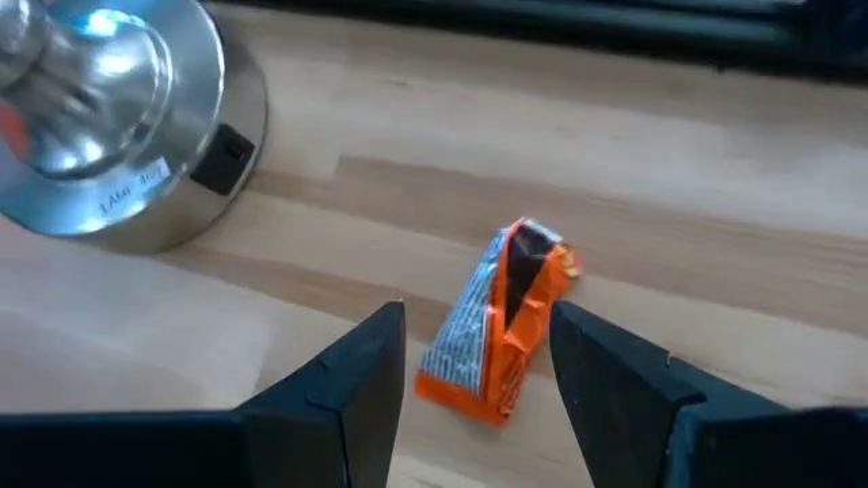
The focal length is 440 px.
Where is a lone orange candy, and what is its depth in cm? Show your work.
Pixel: (495, 326)
Endpoints: (454, 410), (543, 227)
Size in the image = sqrt((543 - 454)^2 + (410 - 227)^2) = 203 px
True size ≈ 8.0 cm
Distance from the camera = focal length * true size / size in the image = 440 * 8.0 / 203 = 17.3 cm
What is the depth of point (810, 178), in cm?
17.1
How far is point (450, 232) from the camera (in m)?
0.190
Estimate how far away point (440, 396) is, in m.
0.173
